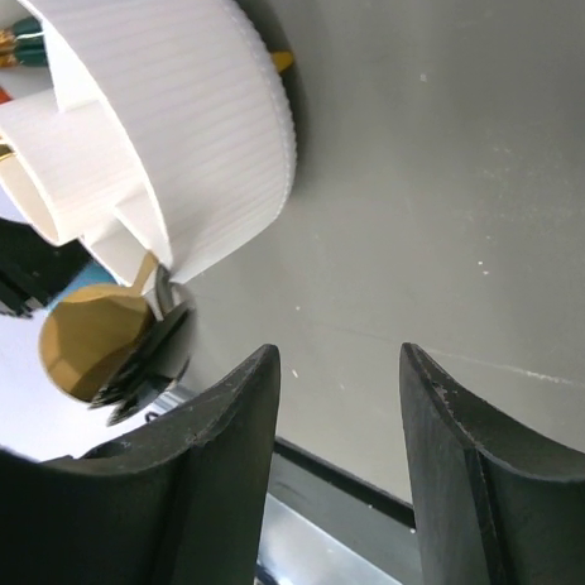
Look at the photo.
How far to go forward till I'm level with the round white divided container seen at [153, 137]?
7.9 cm
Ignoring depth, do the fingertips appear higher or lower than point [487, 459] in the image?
higher
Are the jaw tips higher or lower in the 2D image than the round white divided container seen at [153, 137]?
lower
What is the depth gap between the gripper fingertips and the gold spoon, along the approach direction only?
2.0 cm
